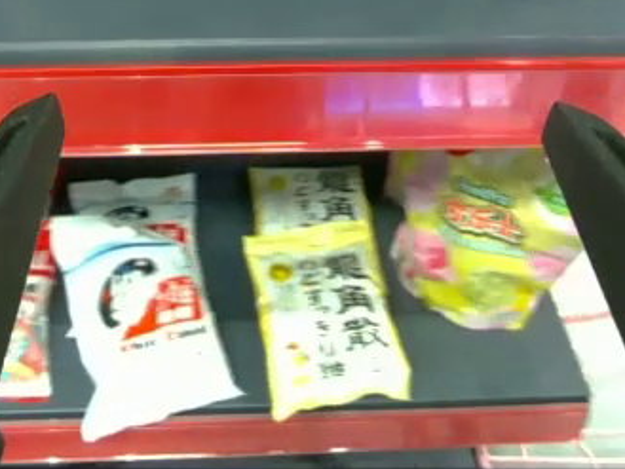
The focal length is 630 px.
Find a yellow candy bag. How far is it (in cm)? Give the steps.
Location: (335, 356)
Opposite edges: (261, 329), (387, 308)
Size in pixels = sqrt((387 - 261)**2 + (329 - 308)**2) = 128 px
Real size ~ 11.9 cm
Depth = focal length * real size / size in pixels = 630 * 11.9 / 128 = 58.6 cm
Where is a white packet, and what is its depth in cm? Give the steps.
Location: (154, 361)
Opposite edges: (101, 216), (162, 418)
Size in pixels = sqrt((162 - 101)**2 + (418 - 216)**2) = 211 px
Real size ~ 19.0 cm
Depth = focal length * real size / size in pixels = 630 * 19.0 / 211 = 56.7 cm
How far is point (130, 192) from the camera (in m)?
0.674
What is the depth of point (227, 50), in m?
0.256
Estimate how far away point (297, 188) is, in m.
0.689
